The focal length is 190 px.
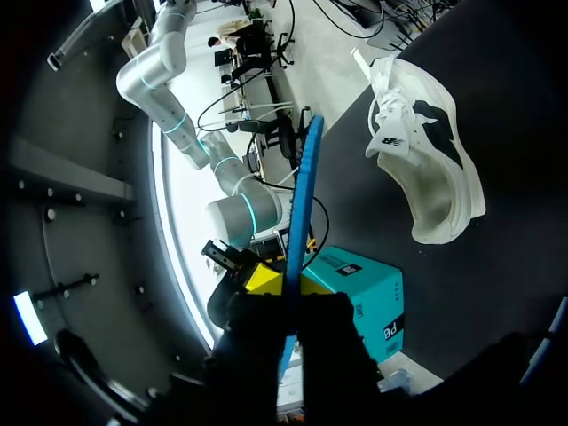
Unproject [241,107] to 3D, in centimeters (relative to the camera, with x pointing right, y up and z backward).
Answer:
(-79.2, 172.2, -279.5)

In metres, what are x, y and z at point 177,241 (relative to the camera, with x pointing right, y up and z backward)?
(-1.961, -0.587, -2.878)

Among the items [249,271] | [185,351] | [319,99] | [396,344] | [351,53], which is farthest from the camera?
[185,351]

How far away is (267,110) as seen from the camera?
9.728 ft

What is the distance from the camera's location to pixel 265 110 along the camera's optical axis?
9.704 ft

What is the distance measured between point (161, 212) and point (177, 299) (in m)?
1.696

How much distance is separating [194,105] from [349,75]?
2.979m

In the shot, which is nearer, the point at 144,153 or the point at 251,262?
the point at 251,262

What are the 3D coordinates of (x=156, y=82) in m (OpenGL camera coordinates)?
(-0.311, 0.297, -0.281)

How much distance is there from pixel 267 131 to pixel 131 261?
302.7 centimetres

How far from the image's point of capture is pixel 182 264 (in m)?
2.888

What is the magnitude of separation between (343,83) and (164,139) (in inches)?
124.96

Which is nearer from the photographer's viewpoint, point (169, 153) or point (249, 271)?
point (249, 271)

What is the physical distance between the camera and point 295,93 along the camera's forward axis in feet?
8.347

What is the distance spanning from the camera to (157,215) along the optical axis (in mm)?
2463

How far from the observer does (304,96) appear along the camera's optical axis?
2.272m

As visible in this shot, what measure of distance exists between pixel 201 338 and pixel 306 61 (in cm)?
468.4

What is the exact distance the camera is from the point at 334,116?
178.1 cm

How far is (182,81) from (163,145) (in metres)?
1.535

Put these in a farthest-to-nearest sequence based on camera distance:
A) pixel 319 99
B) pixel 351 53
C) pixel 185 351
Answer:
pixel 185 351 > pixel 319 99 > pixel 351 53

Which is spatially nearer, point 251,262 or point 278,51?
point 251,262

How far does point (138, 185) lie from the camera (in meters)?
2.510

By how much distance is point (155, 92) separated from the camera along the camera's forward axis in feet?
1.050
